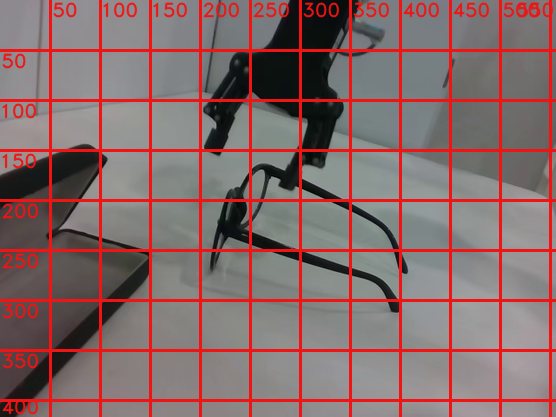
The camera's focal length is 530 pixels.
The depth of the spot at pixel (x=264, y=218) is 49 cm.
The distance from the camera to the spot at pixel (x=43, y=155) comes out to 51 cm.
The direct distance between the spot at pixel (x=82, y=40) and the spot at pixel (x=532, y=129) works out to 150 cm.
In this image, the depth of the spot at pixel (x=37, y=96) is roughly 59 cm.
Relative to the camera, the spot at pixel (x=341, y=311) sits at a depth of 37 cm.
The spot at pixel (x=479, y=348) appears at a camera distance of 36 cm.
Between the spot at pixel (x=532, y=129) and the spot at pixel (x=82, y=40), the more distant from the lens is the spot at pixel (x=532, y=129).
